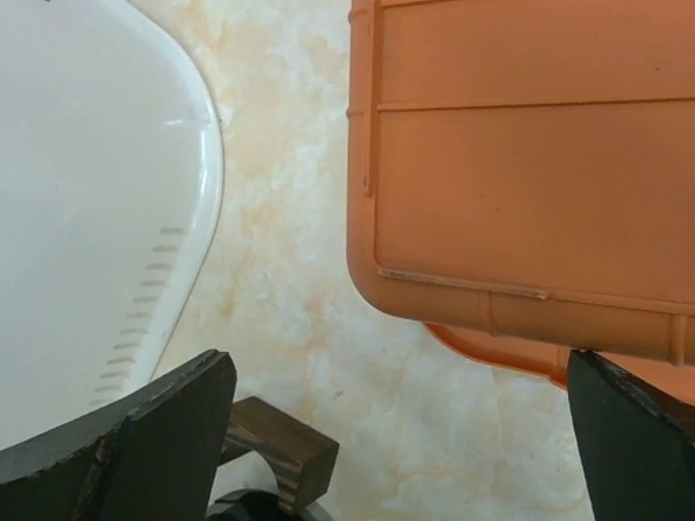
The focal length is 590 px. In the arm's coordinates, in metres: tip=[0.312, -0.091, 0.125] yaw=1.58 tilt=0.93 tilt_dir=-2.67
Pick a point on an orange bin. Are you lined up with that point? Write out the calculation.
Orange bin: at (658, 137)
Going straight down, the gripper lands at: (429, 356)
Error right in the picture ~ 0.058 m
Error up in the picture ~ 0.054 m
Picture right, in the arm's axes = (cos(yaw), sin(yaw)) = (cos(1.58), sin(1.58)) = (-0.009, 1.000)
Picture up, in the arm's axes = (-sin(yaw), cos(yaw)) = (-1.000, -0.009)
Move = error right * picture right + error up * picture up = 0.058 * (-0.009, 1.000) + 0.054 * (-1.000, -0.009) = (-0.055, 0.058) m
Target = tip + move = (0.312, -0.091) + (-0.055, 0.058) = (0.257, -0.033) m
Distance to move = sqrt((-0.055)**2 + 0.058**2) = 0.080 m
Lined up (within 0.02 m)? 0.080 >= 0.02, so no
